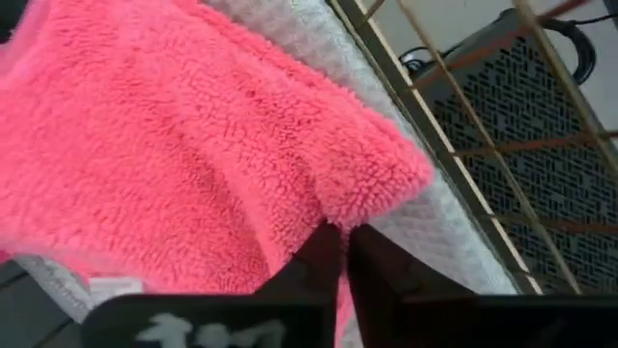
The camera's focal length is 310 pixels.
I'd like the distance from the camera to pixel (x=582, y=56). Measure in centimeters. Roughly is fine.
74 cm.

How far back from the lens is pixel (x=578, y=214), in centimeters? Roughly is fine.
47 cm.

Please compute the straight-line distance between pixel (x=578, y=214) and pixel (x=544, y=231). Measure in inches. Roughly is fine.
2 in.

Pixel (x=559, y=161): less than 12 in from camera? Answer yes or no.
No.

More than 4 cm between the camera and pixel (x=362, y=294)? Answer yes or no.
Yes.

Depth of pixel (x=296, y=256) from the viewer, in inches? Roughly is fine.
3 in.

